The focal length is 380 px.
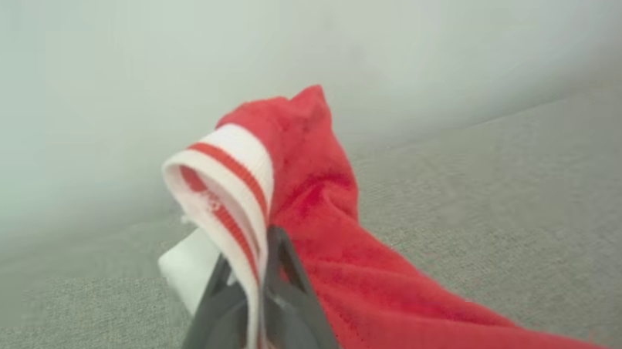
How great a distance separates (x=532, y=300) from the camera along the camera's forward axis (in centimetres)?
19.5

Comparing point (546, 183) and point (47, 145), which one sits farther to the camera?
point (47, 145)

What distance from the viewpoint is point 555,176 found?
0.899ft

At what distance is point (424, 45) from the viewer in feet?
1.403

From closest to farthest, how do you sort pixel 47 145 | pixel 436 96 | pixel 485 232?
pixel 485 232, pixel 47 145, pixel 436 96

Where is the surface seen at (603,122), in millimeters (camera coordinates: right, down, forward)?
(226, -39, 334)

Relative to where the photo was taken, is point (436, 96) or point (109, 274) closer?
point (109, 274)

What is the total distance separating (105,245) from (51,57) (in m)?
0.160

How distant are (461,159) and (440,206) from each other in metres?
0.055

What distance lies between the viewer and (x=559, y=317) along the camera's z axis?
188 millimetres

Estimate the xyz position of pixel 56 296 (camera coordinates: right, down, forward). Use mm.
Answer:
(-134, 64, 173)

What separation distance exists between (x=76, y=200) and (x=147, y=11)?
19.1 centimetres

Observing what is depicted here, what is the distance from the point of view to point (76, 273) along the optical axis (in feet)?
0.613

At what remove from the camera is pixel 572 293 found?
0.656ft

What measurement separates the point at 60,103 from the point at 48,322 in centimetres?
19.6

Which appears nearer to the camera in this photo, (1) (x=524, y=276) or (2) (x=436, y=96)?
(1) (x=524, y=276)

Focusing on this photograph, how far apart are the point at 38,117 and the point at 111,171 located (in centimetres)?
8.0

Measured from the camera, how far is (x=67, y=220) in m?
0.346

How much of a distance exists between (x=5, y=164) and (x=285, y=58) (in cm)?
26.8

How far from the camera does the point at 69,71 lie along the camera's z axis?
0.275 meters

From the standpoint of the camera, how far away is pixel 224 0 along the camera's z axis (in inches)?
12.04

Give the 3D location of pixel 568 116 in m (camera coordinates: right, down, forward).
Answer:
(0.202, -0.044, 0.338)

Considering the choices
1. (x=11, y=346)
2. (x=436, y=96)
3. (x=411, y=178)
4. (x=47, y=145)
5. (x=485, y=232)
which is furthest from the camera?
(x=436, y=96)
